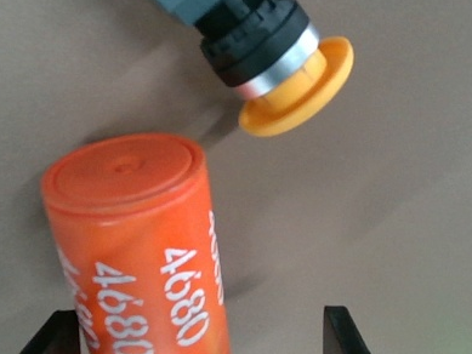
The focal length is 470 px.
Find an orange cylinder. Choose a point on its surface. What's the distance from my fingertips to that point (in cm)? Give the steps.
Where the fingertips would meet: pixel (203, 323), depth ≈ 16.4 cm
Orange cylinder: pixel (125, 198), depth ≈ 11.5 cm
Ahead = object depth - fingertip depth = 11.5 - 16.4 = -4.9 cm
Right of the fingertips ≈ -1.6 cm
Down from the fingertips ≈ -5.0 cm
Straight-line distance = √(ahead² + right² + down²) = √((-4.9)² + (-1.6)² + (-5.0)²) = 7.2 cm
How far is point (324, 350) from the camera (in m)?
0.148
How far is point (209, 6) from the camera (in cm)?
11.1
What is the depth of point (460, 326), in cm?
23.9
